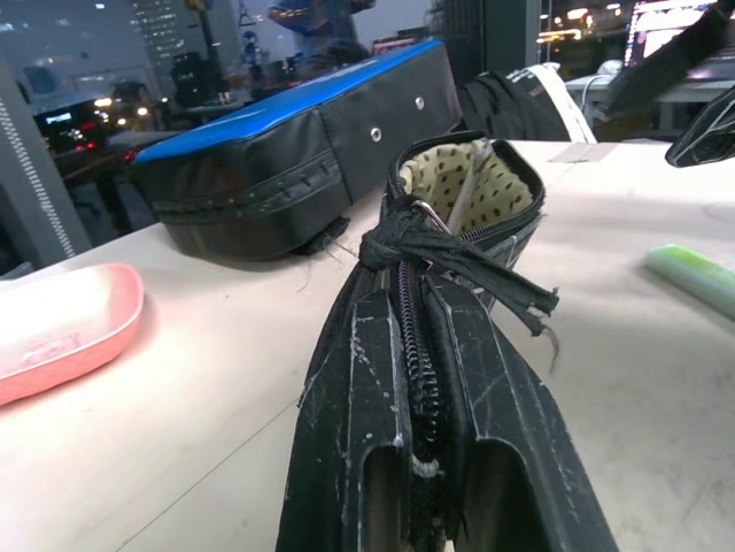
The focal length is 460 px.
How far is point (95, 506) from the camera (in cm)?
20.9
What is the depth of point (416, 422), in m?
0.065
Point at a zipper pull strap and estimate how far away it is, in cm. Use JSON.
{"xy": [402, 236], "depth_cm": 11.3}
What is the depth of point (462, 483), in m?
0.060
